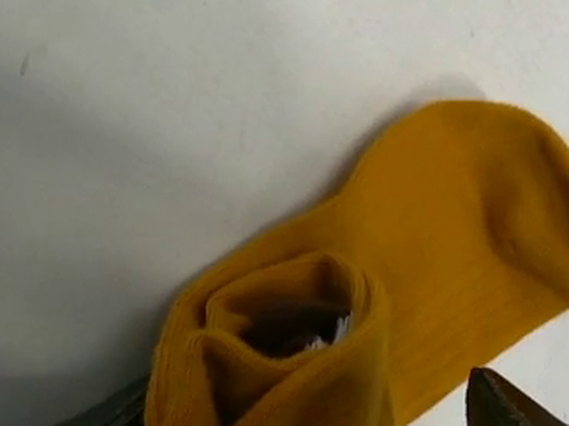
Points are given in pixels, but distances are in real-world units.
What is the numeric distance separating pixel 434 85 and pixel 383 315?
0.075 meters

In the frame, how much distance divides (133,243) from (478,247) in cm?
10.7

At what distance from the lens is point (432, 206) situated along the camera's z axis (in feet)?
0.613

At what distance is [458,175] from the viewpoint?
19.1 cm

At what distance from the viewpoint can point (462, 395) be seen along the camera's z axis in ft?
0.765

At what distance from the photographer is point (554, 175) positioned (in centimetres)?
20.6

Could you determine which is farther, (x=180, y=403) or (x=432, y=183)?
(x=432, y=183)

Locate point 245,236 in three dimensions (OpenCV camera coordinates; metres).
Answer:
(-0.008, 0.006, 0.156)

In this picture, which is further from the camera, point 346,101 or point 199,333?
point 346,101

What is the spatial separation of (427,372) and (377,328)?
0.069 metres

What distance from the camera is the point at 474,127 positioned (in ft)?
0.624

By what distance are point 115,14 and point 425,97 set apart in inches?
3.50

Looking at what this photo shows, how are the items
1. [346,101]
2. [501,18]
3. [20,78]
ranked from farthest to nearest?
[501,18], [346,101], [20,78]

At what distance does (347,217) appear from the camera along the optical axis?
166 millimetres

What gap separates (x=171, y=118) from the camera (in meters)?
0.139

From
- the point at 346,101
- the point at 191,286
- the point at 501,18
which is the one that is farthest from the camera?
the point at 501,18

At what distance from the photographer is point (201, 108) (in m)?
0.143

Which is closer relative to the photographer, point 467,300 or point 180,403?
point 180,403

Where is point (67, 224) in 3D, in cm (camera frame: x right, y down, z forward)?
(-3.9, 0.2, 12.9)

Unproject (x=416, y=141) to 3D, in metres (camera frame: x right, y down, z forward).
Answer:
(0.035, -0.018, 0.180)

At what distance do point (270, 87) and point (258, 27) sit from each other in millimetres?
12

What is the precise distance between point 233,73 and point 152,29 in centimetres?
2.0

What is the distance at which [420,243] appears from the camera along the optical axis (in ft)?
0.609
